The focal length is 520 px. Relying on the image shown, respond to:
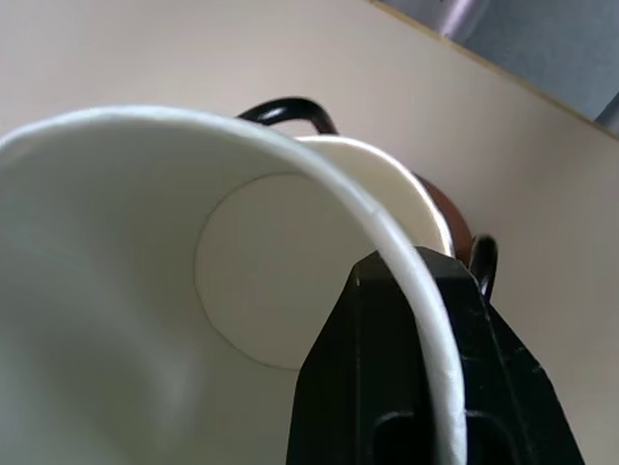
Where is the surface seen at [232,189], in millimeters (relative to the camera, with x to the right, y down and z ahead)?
(-18, -10, 126)

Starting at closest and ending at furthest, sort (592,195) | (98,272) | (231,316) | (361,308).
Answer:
(361,308) → (98,272) → (231,316) → (592,195)

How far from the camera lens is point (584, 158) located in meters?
0.240

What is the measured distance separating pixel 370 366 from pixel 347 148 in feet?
0.283

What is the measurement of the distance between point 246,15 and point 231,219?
7.23 inches

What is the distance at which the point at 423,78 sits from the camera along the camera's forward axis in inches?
10.12

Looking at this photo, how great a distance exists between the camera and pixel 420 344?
0.061 meters

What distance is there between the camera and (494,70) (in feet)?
0.823

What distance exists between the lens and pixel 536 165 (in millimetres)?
244

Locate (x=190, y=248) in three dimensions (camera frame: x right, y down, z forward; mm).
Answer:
(-29, 4, 131)

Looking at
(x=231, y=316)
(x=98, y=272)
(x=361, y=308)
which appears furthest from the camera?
(x=231, y=316)

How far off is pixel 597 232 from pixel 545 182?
33 mm

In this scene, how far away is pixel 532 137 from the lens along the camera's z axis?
24.5 cm

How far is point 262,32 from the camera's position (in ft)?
0.898

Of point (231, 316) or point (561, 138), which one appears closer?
point (231, 316)

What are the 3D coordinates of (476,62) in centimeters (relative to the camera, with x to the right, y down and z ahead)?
(8.3, -8.5, 25.3)

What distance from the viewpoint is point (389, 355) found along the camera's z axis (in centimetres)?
6.0

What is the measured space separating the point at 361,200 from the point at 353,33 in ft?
0.747

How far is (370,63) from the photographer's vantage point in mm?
262

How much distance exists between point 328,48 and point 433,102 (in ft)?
0.202

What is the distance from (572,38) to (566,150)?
0.718 m
